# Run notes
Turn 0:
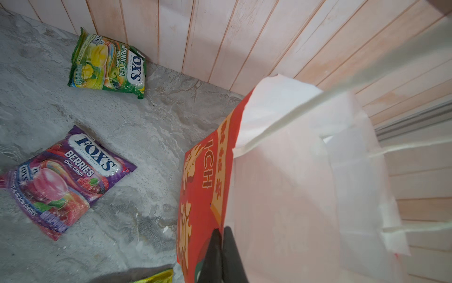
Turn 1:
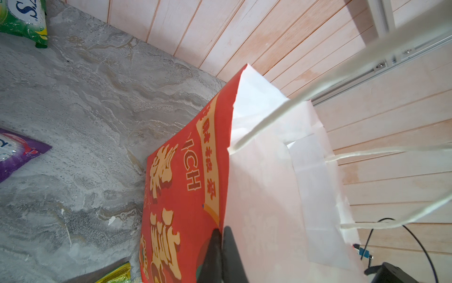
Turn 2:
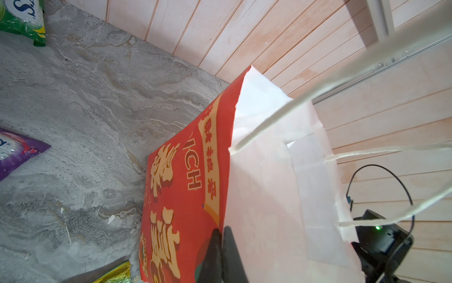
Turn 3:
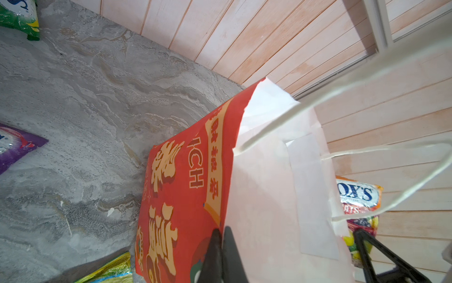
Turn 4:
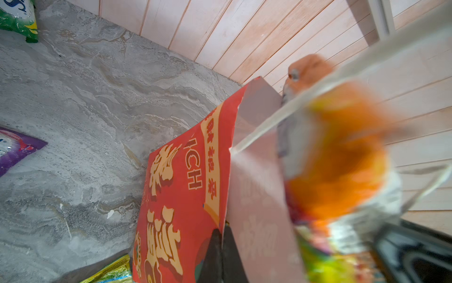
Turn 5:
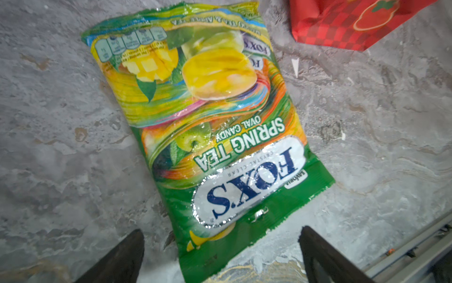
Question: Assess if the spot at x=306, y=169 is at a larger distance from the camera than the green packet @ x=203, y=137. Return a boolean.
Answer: True

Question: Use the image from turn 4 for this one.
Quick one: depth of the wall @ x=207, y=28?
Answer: Maybe 15.4 inches.

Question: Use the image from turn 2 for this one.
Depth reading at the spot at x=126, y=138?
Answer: It's 11.8 inches away.

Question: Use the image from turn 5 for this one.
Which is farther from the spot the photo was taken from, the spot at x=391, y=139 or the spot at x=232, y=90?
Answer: That's the spot at x=391, y=139.

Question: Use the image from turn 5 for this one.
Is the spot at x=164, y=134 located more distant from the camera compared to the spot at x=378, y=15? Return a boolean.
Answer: False

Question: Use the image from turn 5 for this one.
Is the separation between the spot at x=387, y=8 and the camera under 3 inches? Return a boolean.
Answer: False

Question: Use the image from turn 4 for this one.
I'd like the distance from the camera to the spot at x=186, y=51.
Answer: The spot at x=186, y=51 sits about 17.3 inches away.

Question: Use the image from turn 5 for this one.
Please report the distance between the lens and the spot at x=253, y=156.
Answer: It's roughly 4.5 inches from the lens.

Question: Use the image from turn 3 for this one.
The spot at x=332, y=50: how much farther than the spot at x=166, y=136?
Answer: My estimate is 6.1 inches.

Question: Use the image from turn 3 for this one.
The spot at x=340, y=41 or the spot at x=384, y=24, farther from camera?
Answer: That's the spot at x=340, y=41.

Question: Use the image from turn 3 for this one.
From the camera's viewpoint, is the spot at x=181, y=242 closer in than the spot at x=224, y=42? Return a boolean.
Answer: True

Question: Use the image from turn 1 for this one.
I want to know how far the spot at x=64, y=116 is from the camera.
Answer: Close to 9.9 inches.

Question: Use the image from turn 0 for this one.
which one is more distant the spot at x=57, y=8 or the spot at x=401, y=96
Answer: The spot at x=401, y=96 is the more distant one.

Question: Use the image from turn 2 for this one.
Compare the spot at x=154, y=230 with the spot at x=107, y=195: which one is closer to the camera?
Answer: The spot at x=154, y=230, by the look of it.

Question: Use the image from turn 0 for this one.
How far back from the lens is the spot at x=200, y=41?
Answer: About 14.5 inches.

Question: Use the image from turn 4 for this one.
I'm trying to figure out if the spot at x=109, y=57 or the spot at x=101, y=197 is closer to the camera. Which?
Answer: The spot at x=101, y=197 is in front.

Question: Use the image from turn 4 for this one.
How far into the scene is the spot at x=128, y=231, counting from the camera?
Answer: It's roughly 10.5 inches from the lens.

